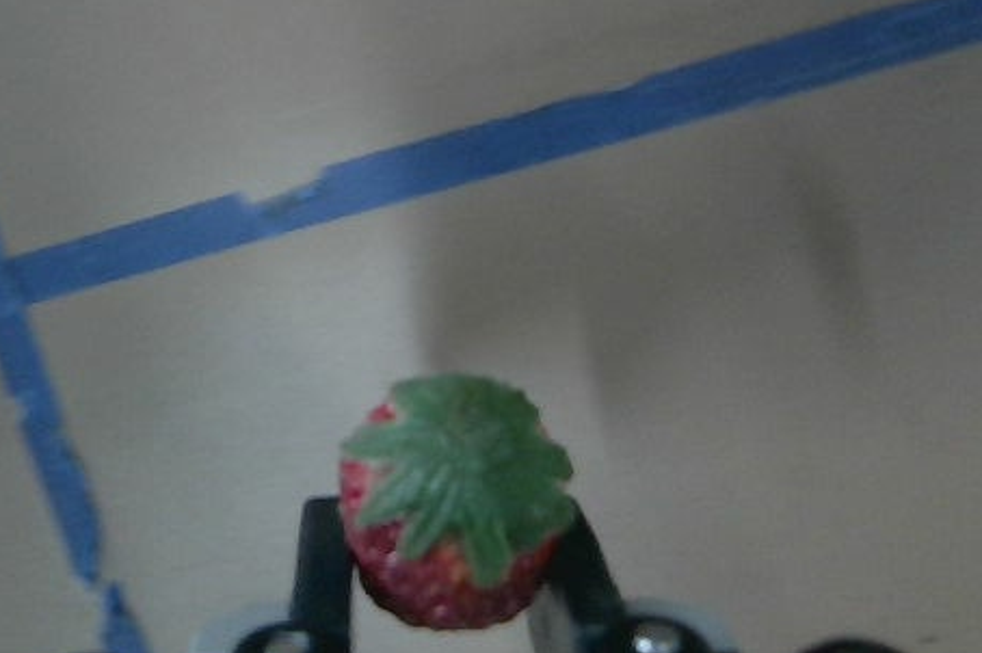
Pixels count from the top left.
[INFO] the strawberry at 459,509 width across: 30 mm
